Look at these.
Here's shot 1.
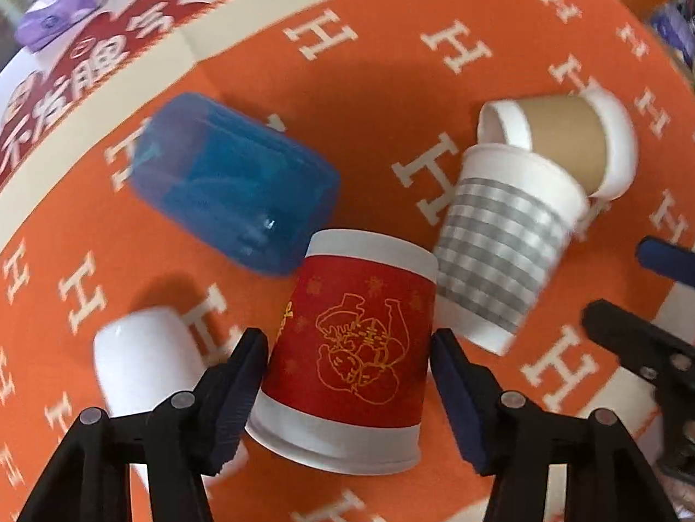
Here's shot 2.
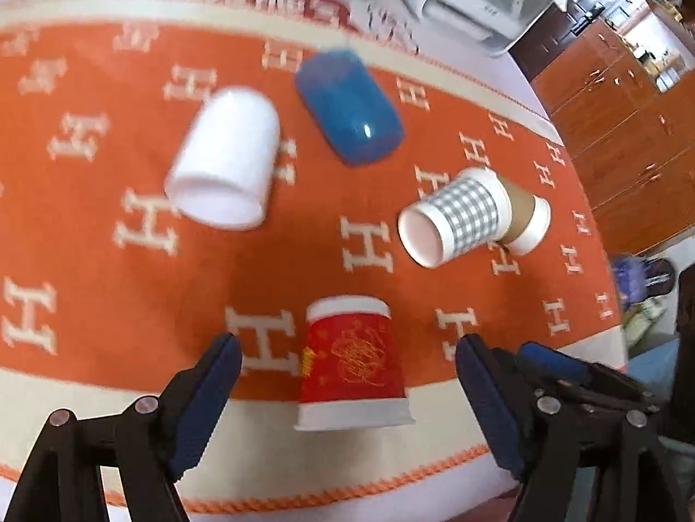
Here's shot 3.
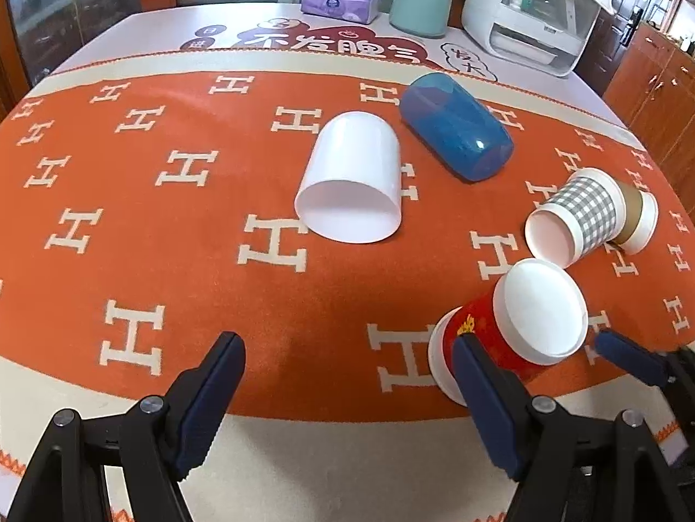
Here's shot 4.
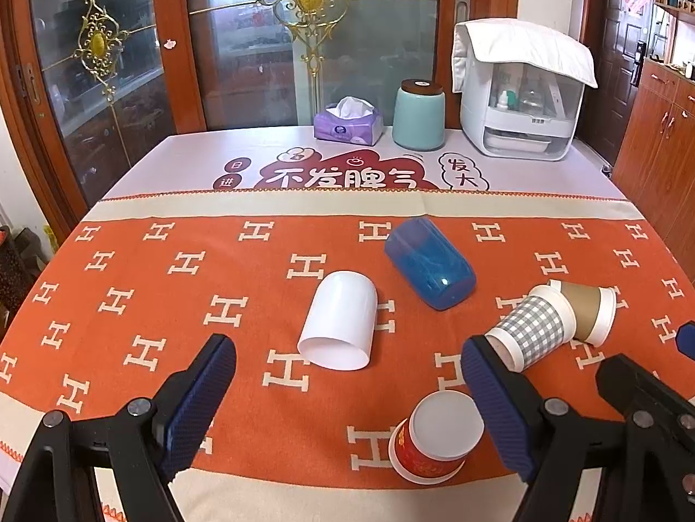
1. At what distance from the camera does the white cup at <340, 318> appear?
12.3 inches.
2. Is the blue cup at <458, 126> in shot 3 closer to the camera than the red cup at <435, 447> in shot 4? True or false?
False.
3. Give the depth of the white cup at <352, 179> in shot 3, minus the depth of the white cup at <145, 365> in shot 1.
2.5 inches.
